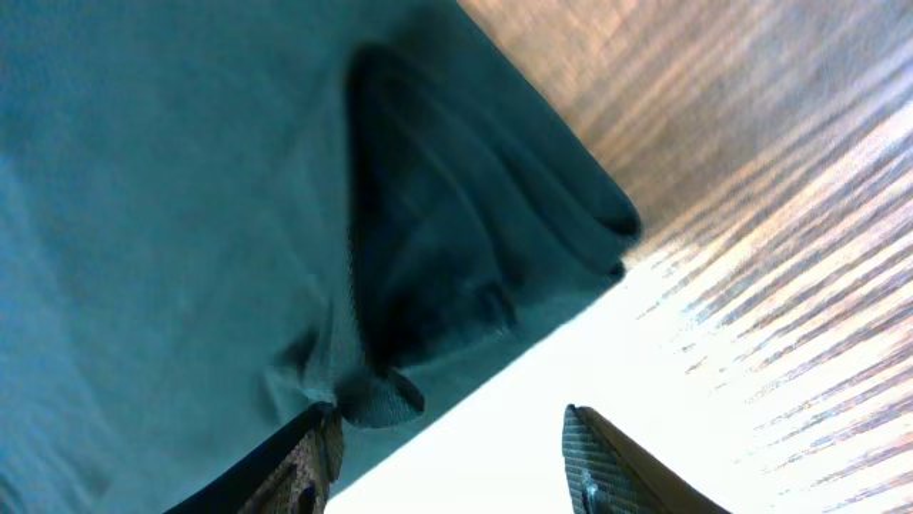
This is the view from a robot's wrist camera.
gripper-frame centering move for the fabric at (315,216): 1.7 inches left / 0.9 inches up
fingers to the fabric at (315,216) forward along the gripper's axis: 2.6 inches
